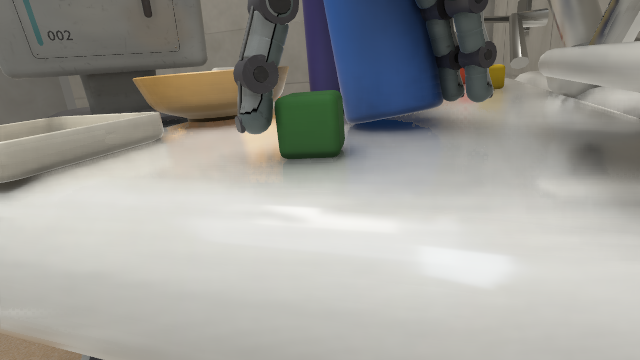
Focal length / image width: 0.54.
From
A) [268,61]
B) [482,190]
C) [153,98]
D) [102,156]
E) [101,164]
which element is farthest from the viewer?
[153,98]

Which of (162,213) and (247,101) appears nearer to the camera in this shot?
(162,213)

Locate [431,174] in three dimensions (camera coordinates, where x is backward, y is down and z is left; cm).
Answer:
(-14.4, -0.2, -4.6)

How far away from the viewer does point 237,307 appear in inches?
4.81

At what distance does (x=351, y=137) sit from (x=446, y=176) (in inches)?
3.96

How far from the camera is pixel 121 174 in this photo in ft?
0.613

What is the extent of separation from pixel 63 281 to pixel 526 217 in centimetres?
18.1

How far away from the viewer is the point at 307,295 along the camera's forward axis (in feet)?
0.372

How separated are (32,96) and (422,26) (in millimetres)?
5638

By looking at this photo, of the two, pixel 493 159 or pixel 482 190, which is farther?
pixel 493 159

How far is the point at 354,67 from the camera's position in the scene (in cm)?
24.0

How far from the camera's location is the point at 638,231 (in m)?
0.098

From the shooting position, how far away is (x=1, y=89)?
13.438 feet

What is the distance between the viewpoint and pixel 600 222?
10.3 cm

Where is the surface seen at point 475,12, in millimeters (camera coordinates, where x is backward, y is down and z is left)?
(-203, -97, -90)

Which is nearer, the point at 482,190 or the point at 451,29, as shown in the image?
the point at 482,190

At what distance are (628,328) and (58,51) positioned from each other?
79.6 cm

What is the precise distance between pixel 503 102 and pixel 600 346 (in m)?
0.293

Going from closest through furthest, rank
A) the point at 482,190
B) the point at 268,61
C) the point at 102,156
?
the point at 482,190, the point at 268,61, the point at 102,156

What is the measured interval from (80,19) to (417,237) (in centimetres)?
73.0

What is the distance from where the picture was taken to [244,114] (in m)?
0.172

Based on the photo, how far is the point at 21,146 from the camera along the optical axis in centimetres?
19.1

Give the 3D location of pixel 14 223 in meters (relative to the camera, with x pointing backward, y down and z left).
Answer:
(-0.170, 0.021, 0.148)
